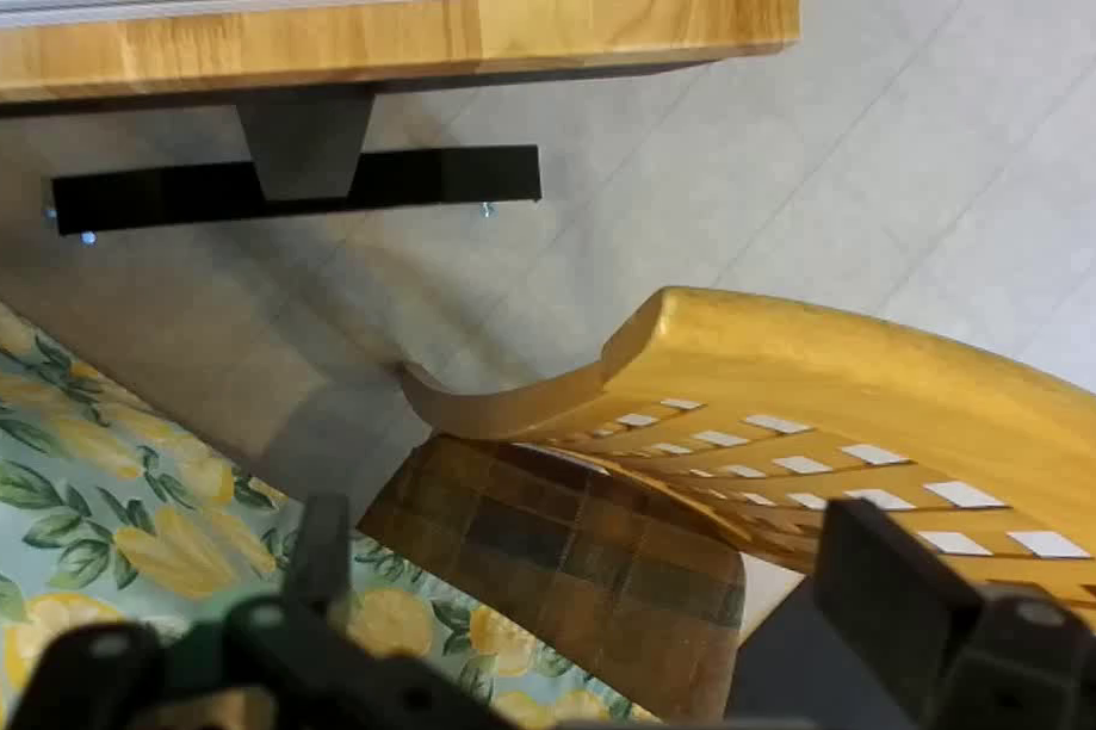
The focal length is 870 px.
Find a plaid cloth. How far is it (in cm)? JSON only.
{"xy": [557, 540], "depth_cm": 87.6}
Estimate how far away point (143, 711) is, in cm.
10.2
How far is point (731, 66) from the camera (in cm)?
131.9
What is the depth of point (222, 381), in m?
1.259
